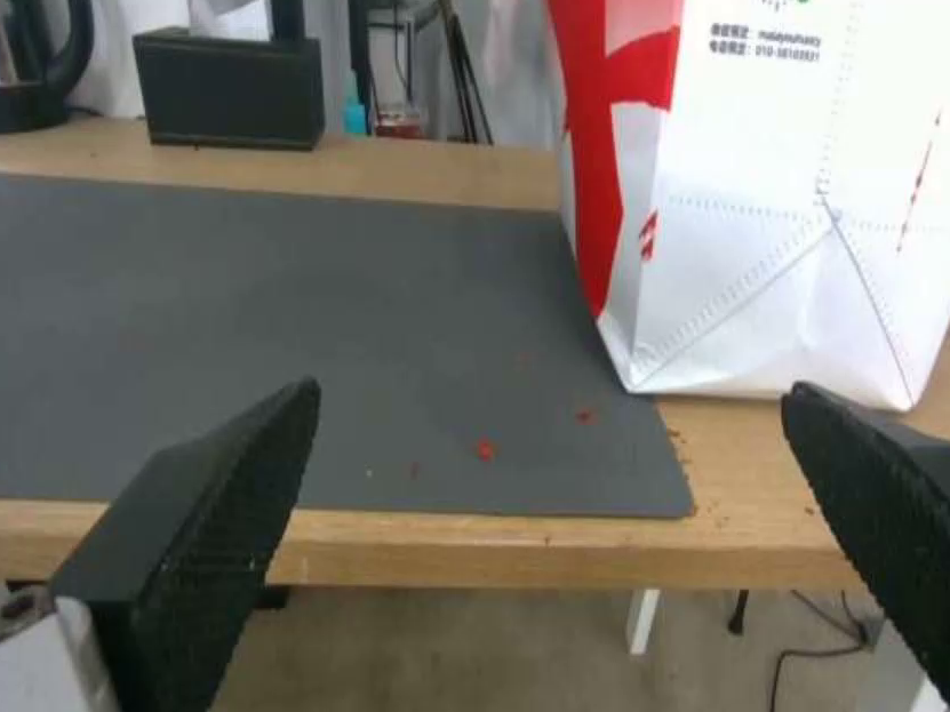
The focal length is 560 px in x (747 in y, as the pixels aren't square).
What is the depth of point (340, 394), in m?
0.330
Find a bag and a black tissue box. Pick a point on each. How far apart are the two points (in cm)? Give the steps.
Bag: pixel (788, 192), depth ~ 29.8 cm
Black tissue box: pixel (226, 89), depth ~ 68.9 cm
Gap across the image ~ 54.3 cm
Depth gap = 68.9 - 29.8 = 39.1 cm
Straight-line distance = sqrt(gap across the image**2 + depth gap**2) = sqrt(54.3**2 + 39.1**2) = 66.9 cm
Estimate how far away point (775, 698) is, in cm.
123.1
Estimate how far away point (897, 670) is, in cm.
41.8
